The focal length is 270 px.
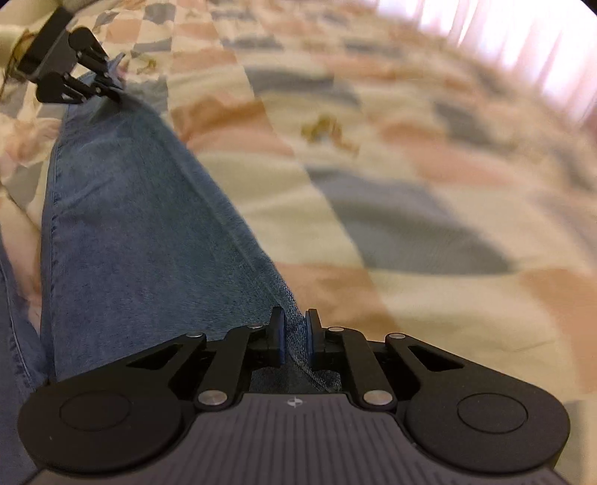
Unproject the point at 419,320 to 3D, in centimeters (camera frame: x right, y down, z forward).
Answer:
(9.5, 5.3, 19.1)

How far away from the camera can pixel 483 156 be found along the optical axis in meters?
0.303

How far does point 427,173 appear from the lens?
271 millimetres

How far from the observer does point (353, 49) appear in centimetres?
43.0

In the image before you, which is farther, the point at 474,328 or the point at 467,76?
the point at 467,76

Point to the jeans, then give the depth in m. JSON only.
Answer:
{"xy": [142, 224], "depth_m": 0.224}

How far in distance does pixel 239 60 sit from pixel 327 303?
0.401m

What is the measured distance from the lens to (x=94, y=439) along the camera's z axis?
34 mm

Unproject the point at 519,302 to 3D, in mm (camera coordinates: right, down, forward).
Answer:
(182, 43, 167)

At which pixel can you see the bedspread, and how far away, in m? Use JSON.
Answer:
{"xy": [410, 187], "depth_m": 0.255}

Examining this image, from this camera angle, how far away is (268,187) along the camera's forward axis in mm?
256

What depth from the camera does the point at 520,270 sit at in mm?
180

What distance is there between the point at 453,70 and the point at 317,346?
0.622 meters

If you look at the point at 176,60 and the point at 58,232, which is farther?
the point at 176,60

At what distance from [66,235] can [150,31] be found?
2.276 ft

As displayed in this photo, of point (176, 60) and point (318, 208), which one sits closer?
point (318, 208)

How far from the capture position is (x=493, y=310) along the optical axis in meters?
0.173

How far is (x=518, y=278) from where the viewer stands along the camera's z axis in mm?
178

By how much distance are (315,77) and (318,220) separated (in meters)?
0.252
